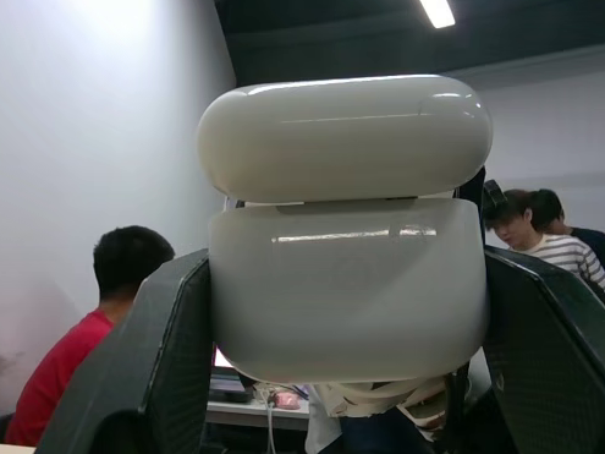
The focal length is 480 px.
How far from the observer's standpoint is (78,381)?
6.0 centimetres

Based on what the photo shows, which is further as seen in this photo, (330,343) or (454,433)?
(454,433)

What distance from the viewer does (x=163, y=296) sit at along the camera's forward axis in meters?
0.079

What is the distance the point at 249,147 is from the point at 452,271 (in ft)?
0.137

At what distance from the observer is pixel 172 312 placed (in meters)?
0.074

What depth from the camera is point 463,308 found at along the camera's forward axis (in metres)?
0.086

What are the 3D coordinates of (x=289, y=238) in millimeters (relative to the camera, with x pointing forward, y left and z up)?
(90, 3, -2)

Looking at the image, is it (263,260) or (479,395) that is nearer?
(263,260)

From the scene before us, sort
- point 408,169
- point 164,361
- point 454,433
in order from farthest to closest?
point 454,433 > point 408,169 > point 164,361

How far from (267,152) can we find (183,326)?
0.032m

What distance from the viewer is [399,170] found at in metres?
0.086

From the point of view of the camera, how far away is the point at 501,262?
0.089 metres

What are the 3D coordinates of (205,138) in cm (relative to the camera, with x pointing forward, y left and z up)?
(8.7, 1.8, 1.6)

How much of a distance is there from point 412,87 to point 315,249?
33mm

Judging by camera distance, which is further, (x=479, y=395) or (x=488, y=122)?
(x=479, y=395)

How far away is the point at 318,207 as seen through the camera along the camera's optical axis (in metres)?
0.092

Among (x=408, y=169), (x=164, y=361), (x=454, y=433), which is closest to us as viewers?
(x=164, y=361)

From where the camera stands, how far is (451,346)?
0.086 meters

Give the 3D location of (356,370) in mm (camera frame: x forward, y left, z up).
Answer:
(87, -10, -26)

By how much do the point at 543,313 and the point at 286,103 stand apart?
0.053 m

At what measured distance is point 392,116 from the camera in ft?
0.270

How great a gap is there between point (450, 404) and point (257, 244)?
0.627ft
